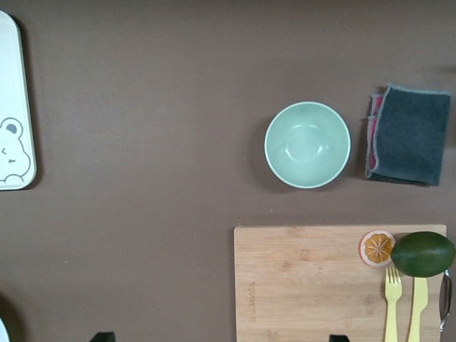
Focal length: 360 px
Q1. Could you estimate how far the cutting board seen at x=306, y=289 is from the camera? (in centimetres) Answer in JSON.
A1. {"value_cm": 57.4}

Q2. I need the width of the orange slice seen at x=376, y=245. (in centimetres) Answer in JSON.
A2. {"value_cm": 4.8}

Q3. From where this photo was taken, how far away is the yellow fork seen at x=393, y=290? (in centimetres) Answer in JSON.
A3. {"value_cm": 56.0}

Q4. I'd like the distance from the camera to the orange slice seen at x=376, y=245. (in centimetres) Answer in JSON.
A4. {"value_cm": 55.6}

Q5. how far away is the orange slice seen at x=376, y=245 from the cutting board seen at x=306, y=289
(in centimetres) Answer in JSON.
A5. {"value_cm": 12.8}

